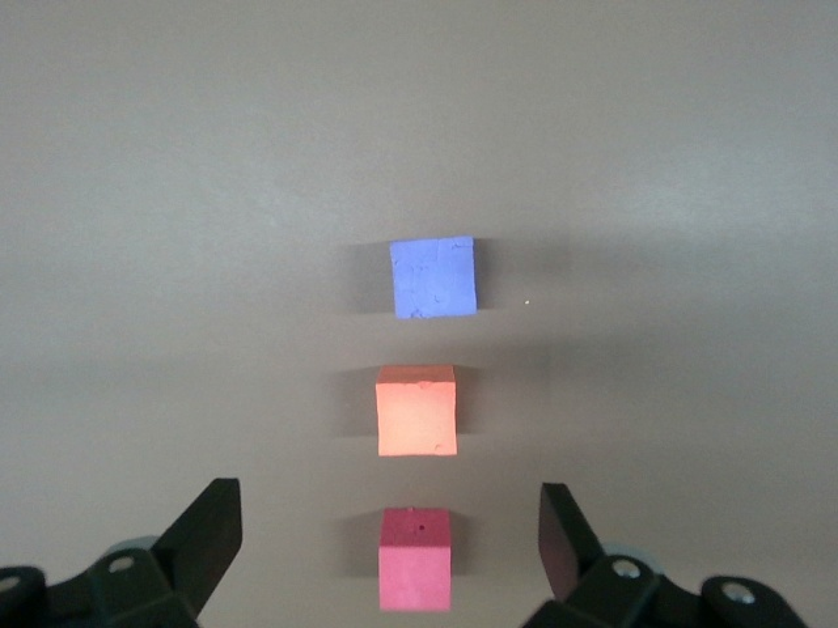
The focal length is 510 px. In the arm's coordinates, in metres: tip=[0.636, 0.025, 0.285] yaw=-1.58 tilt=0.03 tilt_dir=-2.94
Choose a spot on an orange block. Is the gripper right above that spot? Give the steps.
Orange block: pixel (417, 395)
Spot straight below the gripper: (409, 350)
Gap right in the image ≈ 0.006 m
Gap up in the image ≈ -0.025 m
Image right, in the arm's axes = (cos(yaw), sin(yaw)) = (cos(-1.58), sin(-1.58)) = (-0.009, -1.000)
Image up, in the arm's axes = (-sin(yaw), cos(yaw)) = (1.000, -0.009)
Move = gap right × image right + gap up × image up = 0.006 × (-0.009, -1.000) + (-0.025) × (1.000, -0.009) = (-0.025, -0.006) m
Target = tip + move = (0.636, 0.025) + (-0.025, -0.006) = (0.611, 0.019) m
Distance to move = √((-0.025)² + (-0.006)²) = 0.026 m
Lined up (within 0.02 m)? 0.026 ≥ 0.02, so no
